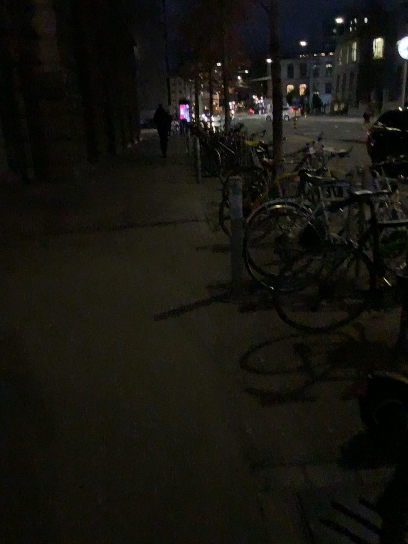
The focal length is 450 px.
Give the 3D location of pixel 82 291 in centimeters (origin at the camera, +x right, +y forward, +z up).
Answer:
(-101, 377, -21)

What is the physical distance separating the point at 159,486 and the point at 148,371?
857 mm

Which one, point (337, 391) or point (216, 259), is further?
point (216, 259)

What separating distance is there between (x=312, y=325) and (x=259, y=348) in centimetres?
49

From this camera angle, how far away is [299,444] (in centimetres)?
202

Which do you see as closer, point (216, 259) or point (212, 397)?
point (212, 397)

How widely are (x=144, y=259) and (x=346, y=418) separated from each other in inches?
112

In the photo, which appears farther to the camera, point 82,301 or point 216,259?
point 216,259

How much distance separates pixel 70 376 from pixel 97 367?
0.16 metres

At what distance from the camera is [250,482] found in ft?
5.96

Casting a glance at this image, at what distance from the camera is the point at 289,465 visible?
190 cm

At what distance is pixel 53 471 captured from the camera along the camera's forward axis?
188 centimetres

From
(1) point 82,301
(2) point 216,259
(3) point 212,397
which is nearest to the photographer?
(3) point 212,397

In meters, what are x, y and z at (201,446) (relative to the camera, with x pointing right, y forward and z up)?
(-0.01, 2.02, -0.81)

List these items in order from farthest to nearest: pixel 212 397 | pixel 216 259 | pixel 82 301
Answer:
1. pixel 216 259
2. pixel 82 301
3. pixel 212 397

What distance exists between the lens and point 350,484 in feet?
5.90

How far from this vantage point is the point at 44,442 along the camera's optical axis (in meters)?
2.05

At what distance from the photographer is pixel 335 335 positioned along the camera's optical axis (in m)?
2.97

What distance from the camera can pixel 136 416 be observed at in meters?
2.22

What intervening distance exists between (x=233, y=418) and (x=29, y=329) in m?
1.68

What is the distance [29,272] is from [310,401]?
2.97 metres

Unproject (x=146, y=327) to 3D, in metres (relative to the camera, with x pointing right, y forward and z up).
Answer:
(-0.40, 3.15, -0.43)

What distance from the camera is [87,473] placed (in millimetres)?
1867
